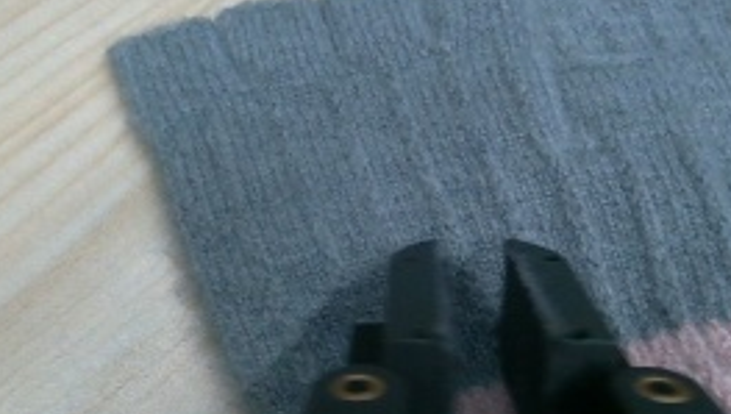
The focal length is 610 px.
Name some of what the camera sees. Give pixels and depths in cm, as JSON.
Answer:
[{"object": "grey knit", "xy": [554, 131], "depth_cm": 12.8}]

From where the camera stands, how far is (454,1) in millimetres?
159

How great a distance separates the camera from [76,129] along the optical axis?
0.13m

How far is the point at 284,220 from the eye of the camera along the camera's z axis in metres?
0.12

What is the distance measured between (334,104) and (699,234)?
0.08 m

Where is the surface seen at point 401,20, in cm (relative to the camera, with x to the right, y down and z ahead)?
(0.9, -4.5, 15.2)

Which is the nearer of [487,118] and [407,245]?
[407,245]

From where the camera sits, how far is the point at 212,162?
13.1cm

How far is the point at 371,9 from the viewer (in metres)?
0.16

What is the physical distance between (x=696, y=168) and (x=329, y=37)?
0.289 feet

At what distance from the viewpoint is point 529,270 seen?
89 millimetres

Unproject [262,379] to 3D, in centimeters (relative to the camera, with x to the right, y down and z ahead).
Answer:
(-1.8, 3.1, 10.9)

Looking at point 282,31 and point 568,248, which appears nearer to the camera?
point 568,248

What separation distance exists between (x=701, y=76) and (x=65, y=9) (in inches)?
6.10

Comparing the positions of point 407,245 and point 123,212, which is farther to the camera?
point 123,212

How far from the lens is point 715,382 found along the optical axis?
0.09m

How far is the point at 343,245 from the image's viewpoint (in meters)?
0.11
